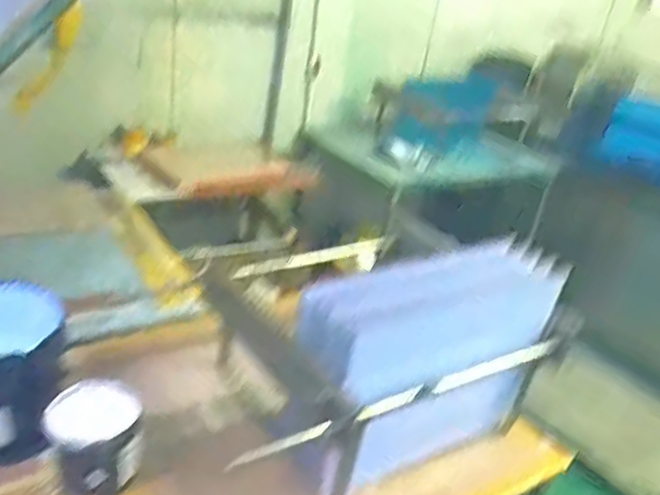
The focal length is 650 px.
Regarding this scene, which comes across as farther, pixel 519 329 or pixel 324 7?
pixel 324 7

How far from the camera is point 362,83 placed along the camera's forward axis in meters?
2.443

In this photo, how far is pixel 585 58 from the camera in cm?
253.7

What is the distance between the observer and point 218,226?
2.286 meters

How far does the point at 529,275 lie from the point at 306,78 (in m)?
1.523

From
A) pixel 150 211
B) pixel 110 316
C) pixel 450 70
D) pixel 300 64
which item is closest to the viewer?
pixel 110 316

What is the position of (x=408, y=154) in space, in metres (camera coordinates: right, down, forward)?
(0.257, -0.308, 2.235)

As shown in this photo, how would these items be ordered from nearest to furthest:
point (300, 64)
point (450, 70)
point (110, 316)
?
point (110, 316) < point (300, 64) < point (450, 70)

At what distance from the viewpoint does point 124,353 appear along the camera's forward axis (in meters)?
1.177

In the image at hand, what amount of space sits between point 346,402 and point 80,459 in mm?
354

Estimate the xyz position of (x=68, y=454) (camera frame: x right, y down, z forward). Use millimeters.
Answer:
(-338, 268, 797)

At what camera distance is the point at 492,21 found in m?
2.559

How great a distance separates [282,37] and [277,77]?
130 millimetres

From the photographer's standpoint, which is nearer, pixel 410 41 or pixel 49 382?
pixel 49 382

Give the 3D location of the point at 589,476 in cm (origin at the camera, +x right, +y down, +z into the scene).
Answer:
(84.1, 74.8, 215.2)

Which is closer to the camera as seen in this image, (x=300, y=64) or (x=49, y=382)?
(x=49, y=382)

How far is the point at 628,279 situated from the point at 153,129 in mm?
1737

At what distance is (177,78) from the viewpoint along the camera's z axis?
211.3 cm

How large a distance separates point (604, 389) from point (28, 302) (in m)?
1.886

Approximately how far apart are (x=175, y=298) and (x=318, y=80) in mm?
1306

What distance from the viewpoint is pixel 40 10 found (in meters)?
0.891

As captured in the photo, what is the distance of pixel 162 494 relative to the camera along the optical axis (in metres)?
0.848

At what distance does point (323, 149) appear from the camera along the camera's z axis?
8.174 feet
